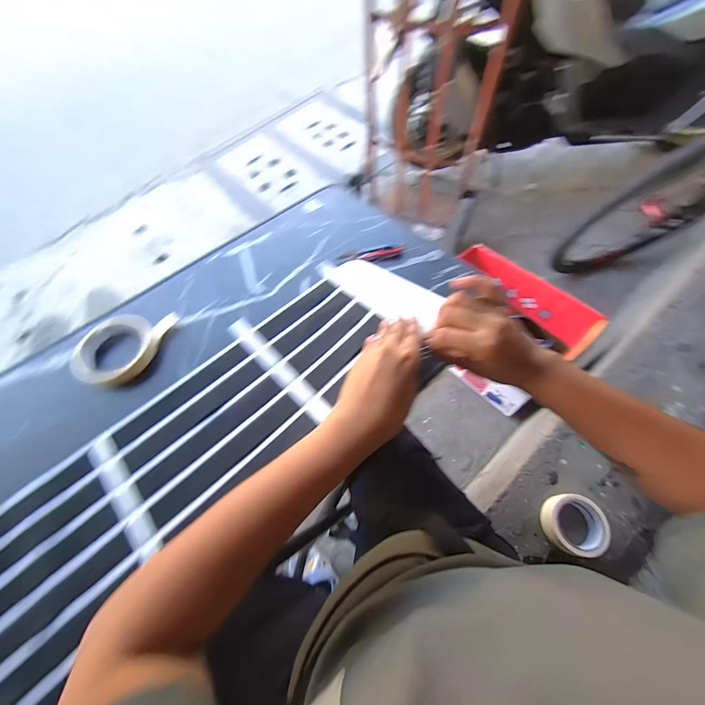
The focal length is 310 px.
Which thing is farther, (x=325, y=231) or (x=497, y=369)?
(x=325, y=231)

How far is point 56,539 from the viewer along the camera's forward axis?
308mm

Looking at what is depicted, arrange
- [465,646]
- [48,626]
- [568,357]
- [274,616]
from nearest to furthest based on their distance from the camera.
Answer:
[465,646], [48,626], [274,616], [568,357]

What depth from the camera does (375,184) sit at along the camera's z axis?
150.5cm

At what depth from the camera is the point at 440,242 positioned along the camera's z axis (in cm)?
149.6

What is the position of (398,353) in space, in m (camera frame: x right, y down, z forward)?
(0.043, 0.001, 0.292)

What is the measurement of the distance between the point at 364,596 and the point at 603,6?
1.974 meters

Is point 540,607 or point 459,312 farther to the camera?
point 459,312

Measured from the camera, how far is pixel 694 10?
42.23 inches

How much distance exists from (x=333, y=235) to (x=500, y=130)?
1.407m

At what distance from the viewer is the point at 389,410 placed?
10.98 inches

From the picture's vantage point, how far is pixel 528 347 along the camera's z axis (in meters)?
0.300

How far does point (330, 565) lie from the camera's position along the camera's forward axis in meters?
0.846

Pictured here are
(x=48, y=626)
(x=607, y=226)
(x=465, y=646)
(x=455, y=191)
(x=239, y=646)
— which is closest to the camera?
(x=465, y=646)

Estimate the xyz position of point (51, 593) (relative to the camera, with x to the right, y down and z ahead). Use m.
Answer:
(-0.278, 0.223, 0.287)

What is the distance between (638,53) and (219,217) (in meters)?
1.984

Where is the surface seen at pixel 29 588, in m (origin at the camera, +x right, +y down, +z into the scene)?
(-0.305, 0.223, 0.293)

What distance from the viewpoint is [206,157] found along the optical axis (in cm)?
178.1

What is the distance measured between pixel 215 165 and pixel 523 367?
6.831 feet

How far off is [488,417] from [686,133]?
165.1cm

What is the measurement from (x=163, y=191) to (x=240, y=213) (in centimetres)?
42.2

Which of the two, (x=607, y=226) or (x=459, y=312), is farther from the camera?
(x=607, y=226)

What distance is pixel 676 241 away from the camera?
117.8 centimetres
